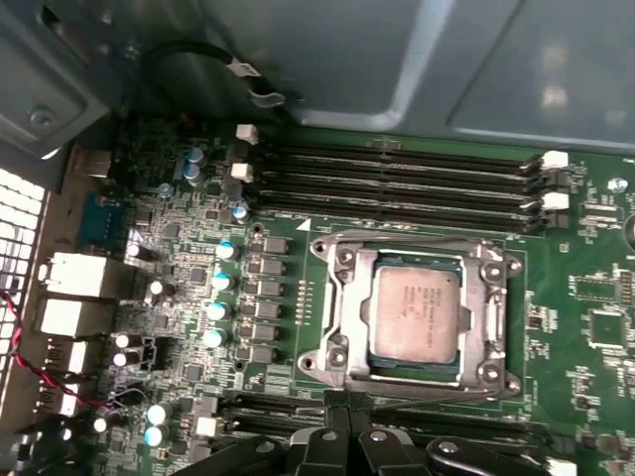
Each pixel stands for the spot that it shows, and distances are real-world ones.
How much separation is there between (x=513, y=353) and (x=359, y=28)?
15.6cm

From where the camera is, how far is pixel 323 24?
141mm

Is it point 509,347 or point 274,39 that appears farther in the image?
point 509,347

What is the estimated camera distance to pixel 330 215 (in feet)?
0.642

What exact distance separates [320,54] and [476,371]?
152mm

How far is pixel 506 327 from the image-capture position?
185mm

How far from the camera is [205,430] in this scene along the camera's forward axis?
162 mm

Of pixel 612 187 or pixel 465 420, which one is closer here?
pixel 465 420

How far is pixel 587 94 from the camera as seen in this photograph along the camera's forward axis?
0.158 m

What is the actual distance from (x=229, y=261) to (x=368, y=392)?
0.090 metres

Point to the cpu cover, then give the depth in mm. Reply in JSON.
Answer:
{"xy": [337, 317], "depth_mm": 183}

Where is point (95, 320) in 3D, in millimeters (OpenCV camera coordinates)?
(-99, 35, 174)

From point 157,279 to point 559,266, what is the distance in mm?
197

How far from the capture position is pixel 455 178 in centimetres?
19.6

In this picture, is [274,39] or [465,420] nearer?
[274,39]

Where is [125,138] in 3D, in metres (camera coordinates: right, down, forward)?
(-0.101, -0.055, 0.204)

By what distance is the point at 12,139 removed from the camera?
13.9cm

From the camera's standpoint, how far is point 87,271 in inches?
6.49
